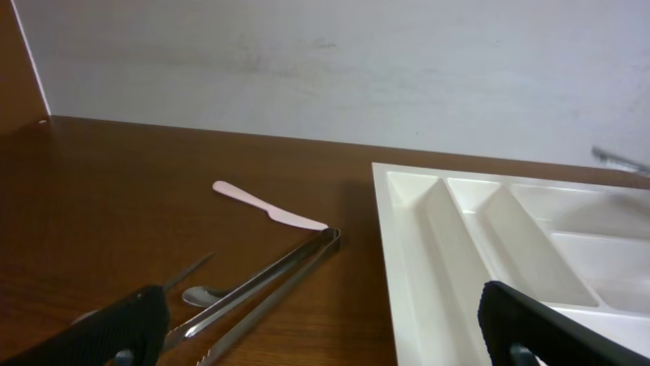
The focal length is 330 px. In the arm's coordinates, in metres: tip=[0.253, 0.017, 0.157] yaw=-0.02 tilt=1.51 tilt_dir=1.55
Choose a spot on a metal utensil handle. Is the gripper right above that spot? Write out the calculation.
Metal utensil handle: at (245, 325)
Going straight down, the gripper lands: below the picture
Gap right in the picture ≈ -0.053 m
Gap up in the picture ≈ 0.110 m
Picture right, in the arm's axes = (cos(yaw), sin(yaw)) = (cos(-0.02), sin(-0.02)) = (1.000, -0.020)
Picture up, in the arm's axes = (-sin(yaw), cos(yaw)) = (0.020, 1.000)
Move = gap right × picture right + gap up × picture up = -0.053 × (1.000, -0.020) + 0.110 × (0.020, 1.000) = (-0.051, 0.111) m
Target = tip + move = (0.253, 0.017) + (-0.051, 0.111) = (0.202, 0.128) m
Length of the move = √((-0.051)² + 0.111²) = 0.122 m
Lined up (within 0.02 m)? 0.122 ≥ 0.02, so no
